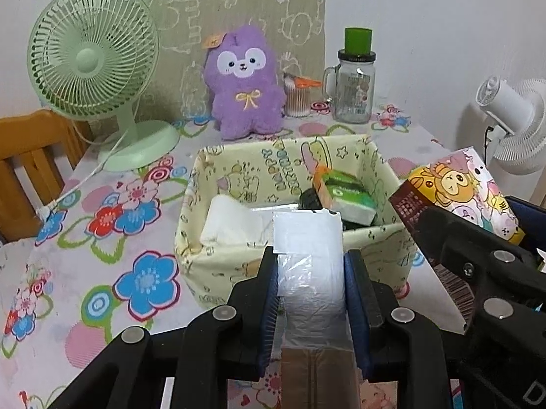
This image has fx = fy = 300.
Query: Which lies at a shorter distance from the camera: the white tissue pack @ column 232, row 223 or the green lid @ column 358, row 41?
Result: white tissue pack
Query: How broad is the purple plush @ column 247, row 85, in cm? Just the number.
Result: 13
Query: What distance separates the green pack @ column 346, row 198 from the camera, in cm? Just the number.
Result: 29
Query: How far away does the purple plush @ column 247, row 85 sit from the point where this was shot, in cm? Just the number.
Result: 51
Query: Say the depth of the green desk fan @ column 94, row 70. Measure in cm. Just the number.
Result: 32
